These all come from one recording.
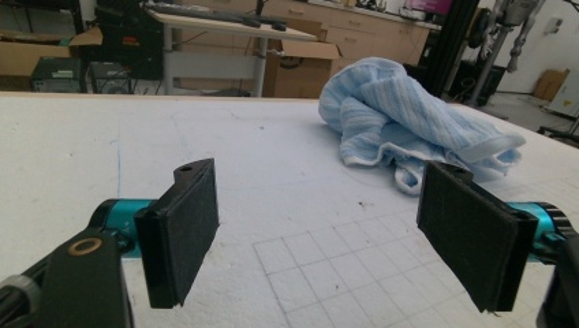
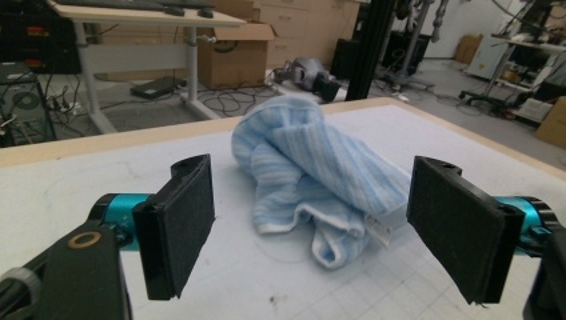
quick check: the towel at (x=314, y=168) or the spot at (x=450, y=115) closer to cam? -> The towel at (x=314, y=168), I think.
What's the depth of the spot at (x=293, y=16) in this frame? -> The depth is 267.6 cm.
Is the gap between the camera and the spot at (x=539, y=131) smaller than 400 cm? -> yes
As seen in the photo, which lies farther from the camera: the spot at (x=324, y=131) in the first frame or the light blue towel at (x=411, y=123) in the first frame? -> The spot at (x=324, y=131) in the first frame, it's more distant.
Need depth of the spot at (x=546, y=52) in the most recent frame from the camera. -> Somewhere near 295.4 cm.
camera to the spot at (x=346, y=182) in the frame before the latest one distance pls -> Somewhere near 26.5 cm.
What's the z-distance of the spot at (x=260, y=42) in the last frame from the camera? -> That's 234.6 cm.
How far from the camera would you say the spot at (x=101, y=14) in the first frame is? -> It's 203.1 cm away.
